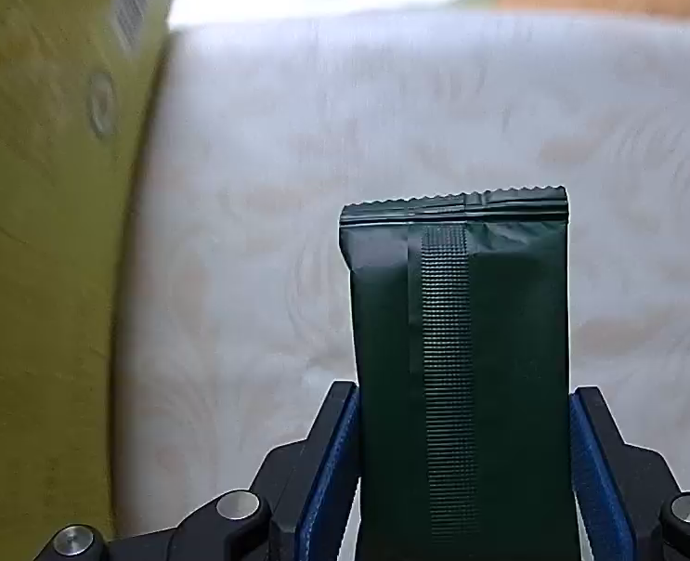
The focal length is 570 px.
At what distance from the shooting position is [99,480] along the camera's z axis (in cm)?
15.5

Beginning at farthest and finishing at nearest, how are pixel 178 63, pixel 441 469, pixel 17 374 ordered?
pixel 178 63 > pixel 17 374 > pixel 441 469

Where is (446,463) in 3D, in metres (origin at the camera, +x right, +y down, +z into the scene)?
(0.018, 0.035, 0.105)

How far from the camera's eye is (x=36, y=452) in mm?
129

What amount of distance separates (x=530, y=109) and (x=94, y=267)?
14.7cm

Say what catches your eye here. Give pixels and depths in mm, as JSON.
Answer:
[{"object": "dark green snack packet", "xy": [463, 366], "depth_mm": 108}, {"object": "cream patterned cover", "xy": [654, 208], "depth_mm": 159}]

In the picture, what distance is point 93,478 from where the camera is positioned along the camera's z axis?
15.3cm

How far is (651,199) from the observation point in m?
0.16

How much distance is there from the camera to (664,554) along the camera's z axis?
2.49 inches

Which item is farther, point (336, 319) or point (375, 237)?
point (336, 319)

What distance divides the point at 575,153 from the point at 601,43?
50 millimetres

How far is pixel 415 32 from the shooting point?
0.612 feet

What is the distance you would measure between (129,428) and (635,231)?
0.17 meters

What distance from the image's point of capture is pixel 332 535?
0.09 metres

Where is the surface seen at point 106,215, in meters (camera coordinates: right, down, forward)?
(-0.077, -0.020, 0.170)

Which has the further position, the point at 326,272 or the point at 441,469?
the point at 326,272

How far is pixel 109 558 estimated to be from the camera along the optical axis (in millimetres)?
74
